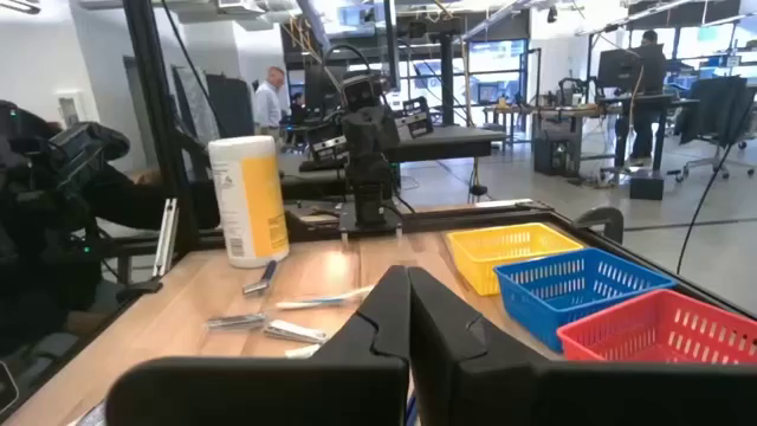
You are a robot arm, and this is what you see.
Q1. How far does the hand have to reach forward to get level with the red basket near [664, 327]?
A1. Approx. 218 mm.

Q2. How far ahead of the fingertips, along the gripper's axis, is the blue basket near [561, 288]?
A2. 331 mm more.

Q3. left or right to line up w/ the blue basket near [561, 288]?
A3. Looks like right.

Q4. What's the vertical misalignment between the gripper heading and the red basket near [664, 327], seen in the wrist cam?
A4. It's 179 mm down.

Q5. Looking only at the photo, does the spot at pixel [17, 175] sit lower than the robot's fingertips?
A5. No.

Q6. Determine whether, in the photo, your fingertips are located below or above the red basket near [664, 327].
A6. In the photo, the fingertips are above the red basket near [664, 327].

